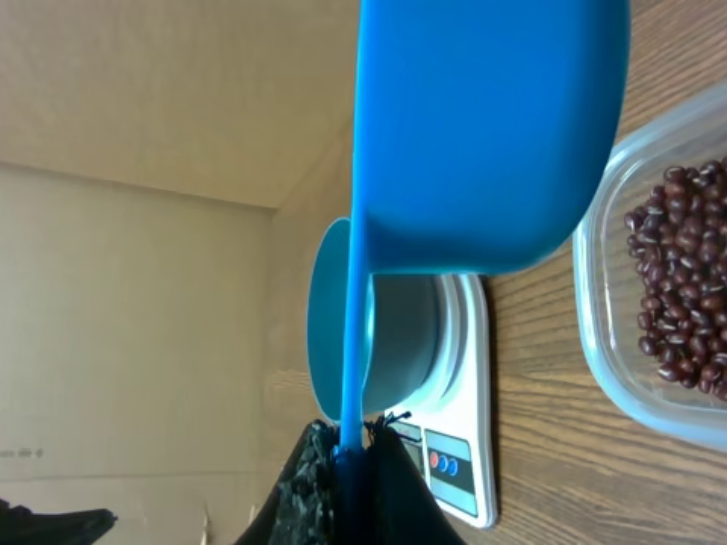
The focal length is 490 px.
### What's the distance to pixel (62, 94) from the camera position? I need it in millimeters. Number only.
753

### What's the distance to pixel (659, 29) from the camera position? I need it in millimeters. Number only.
265

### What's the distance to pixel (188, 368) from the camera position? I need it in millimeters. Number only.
1114

